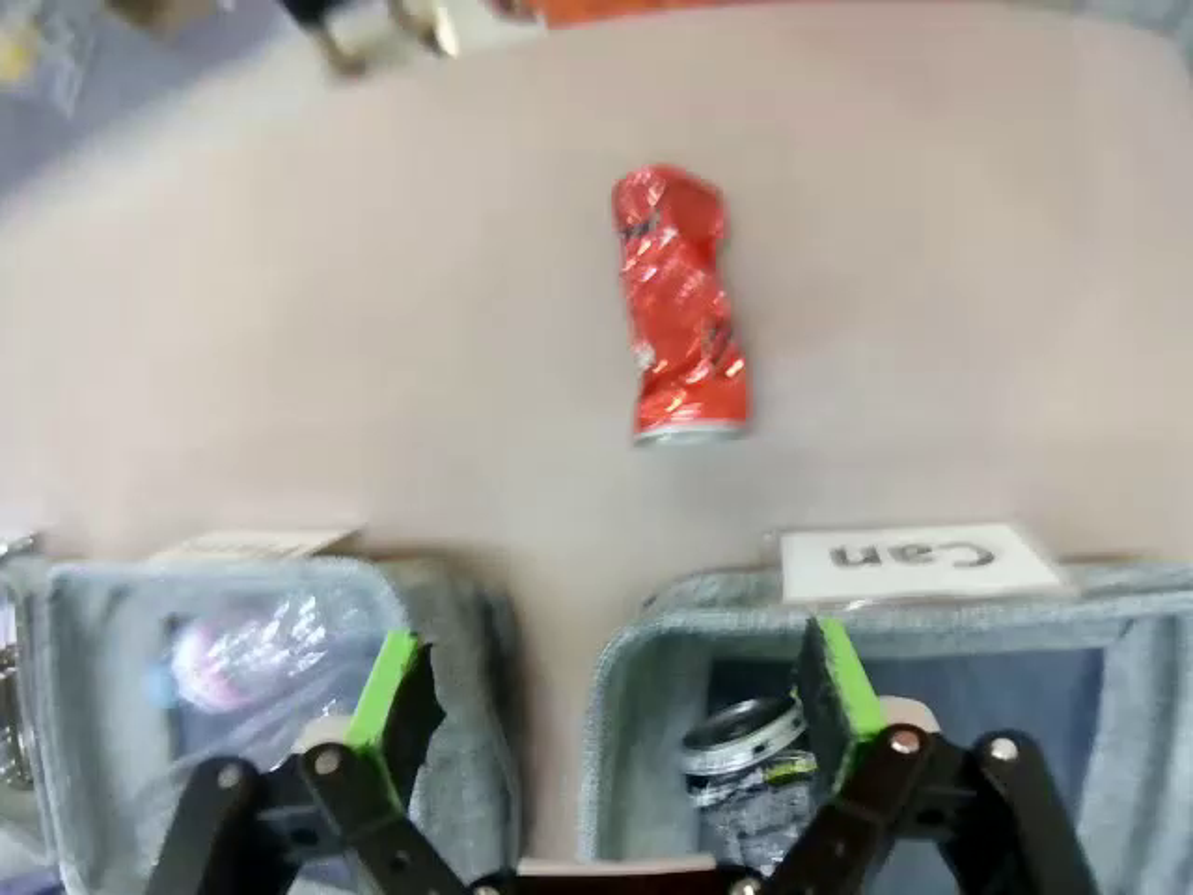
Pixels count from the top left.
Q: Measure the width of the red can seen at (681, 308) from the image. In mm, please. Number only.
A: 45
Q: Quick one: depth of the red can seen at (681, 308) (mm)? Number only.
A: 282
